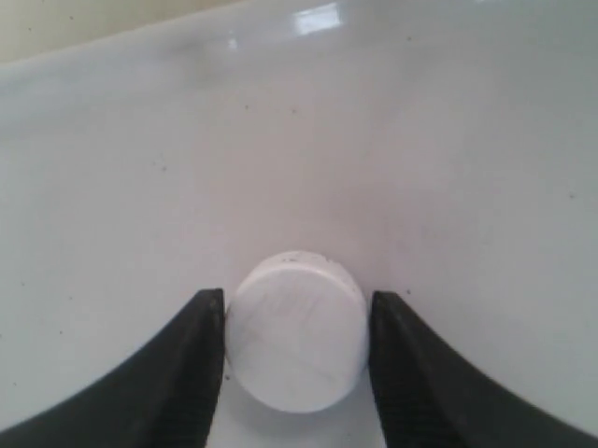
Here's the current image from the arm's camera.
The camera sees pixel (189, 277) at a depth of 14.1cm.
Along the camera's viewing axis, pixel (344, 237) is 13.2cm out.
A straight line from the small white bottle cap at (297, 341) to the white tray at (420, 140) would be 6.4cm long.
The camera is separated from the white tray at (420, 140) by 12.8cm.
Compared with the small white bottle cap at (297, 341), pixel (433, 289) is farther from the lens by 2.2cm.
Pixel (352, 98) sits 13.1cm from the camera.
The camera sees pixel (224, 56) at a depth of 13.7cm.
